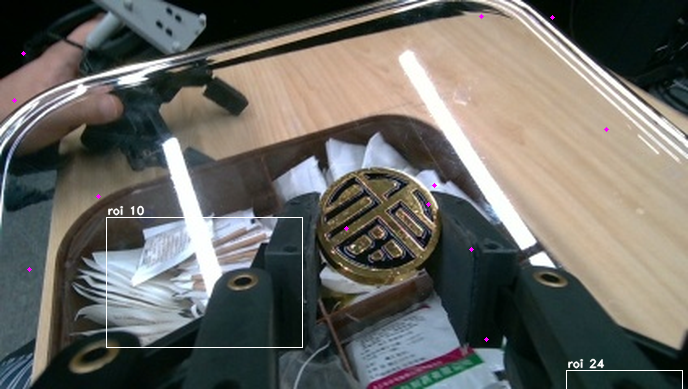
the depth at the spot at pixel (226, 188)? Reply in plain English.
Depth: 10.2 inches.
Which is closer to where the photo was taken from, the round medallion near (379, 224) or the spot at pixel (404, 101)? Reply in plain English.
Pretty sure it's the round medallion near (379, 224).
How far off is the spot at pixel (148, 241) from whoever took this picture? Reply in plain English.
Somewhere near 9.5 inches.
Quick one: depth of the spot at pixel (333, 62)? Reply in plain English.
I'd estimate 17.0 inches.
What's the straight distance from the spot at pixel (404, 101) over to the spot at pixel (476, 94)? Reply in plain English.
~3.2 inches
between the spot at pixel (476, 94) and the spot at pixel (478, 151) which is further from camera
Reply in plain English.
The spot at pixel (476, 94) lies farther out.
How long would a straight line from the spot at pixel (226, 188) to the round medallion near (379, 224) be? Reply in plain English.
The distance is about 7.5 inches.
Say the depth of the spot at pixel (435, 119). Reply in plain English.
14.3 inches from the camera.
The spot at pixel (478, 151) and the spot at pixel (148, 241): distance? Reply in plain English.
11.3 inches or so.
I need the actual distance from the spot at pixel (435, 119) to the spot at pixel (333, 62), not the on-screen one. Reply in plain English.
It comes to 6.0 inches.
